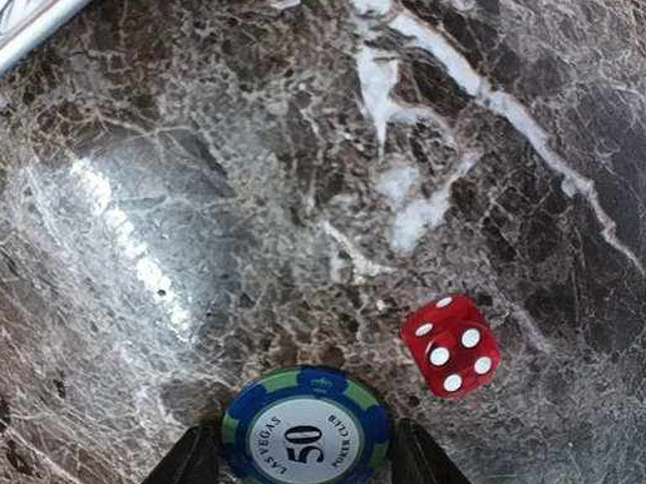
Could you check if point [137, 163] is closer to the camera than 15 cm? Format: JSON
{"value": true}
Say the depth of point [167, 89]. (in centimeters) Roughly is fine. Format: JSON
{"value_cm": 8}
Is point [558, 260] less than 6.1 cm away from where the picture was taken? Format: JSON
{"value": false}
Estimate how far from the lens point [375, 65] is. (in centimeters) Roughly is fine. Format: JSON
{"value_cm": 8}
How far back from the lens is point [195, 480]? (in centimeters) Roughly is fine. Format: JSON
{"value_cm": 7}
